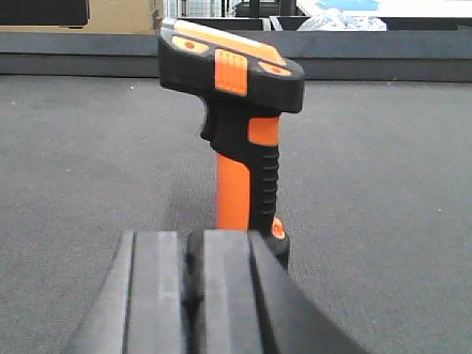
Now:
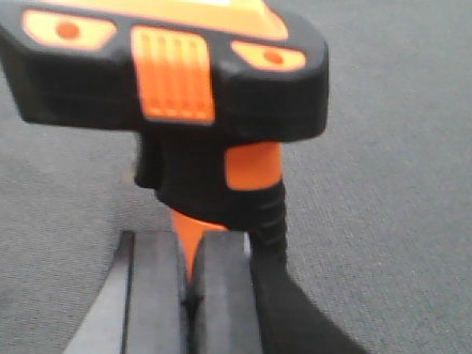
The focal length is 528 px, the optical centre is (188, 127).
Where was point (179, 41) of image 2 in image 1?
[235, 56]
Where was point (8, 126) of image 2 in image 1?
[100, 145]
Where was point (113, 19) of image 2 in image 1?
[208, 44]
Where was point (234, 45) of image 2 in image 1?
[259, 62]
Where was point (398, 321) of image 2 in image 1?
[344, 264]
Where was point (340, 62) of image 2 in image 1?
[344, 135]
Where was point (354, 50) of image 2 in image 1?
[356, 130]
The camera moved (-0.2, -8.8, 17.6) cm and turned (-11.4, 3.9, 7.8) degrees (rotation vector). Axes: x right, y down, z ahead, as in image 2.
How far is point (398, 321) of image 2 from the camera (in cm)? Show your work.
In image 1: (344, 264)
Lens distortion: small
With the camera's turn undone = (344, 264) rotated by (11.4, -3.9, -7.8) degrees = (311, 136)
Shift in y = 136 − 321 = -185 px
Pixels from centre = 136 − 127 = 9 px
Depth = (focal length × move down − pixels from centre × move ahead) / shift = (528 × (-8.8) − 9 × 17.6) / (-185) = (-4646.4 − 158.4) / (-185) = -4804.8 / (-185) = 26.0 cm
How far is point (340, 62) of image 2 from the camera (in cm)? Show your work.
In image 1: (344, 135)
Lens distortion: small
With the camera's turn undone = (344, 135) rotated by (11.4, -3.9, -7.8) degrees = (301, 11)
Shift in y = 11 − 62 = -51 px
Pixels from centre = 11 − 127 = -116 px
Depth = (focal length × move down − pixels from centre × move ahead) / shift = (528 × (-8.8) − (-116) × 17.6) / (-51) = (-4646.4 − (-2041.6)) / (-51) = -2604.8 / (-51) = 51.1 cm
